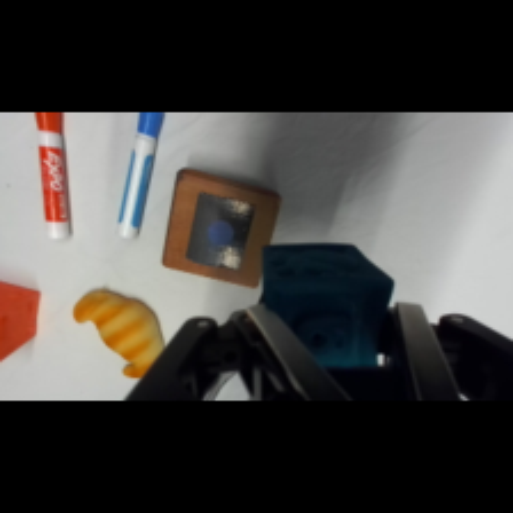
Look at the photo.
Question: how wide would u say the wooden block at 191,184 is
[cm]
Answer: 8.8 cm

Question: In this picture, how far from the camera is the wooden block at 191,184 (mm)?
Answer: 229 mm

